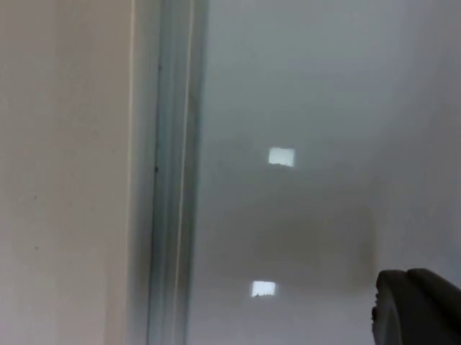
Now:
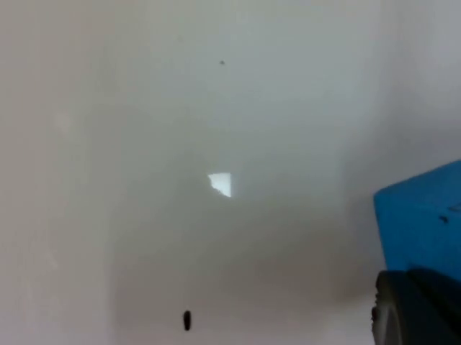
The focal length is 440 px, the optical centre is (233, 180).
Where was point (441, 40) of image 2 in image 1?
out of view
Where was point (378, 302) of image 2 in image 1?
on the gripper
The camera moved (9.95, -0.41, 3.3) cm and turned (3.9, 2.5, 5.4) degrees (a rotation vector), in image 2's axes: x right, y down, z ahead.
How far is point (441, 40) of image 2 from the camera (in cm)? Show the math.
Match in image 1: out of view, so can't triangulate
Depth by eye ≈ 15.7 cm
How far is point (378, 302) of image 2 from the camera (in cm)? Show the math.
Match in image 1: it moves with the camera, so can't triangulate
Depth by eye ≈ 12.0 cm
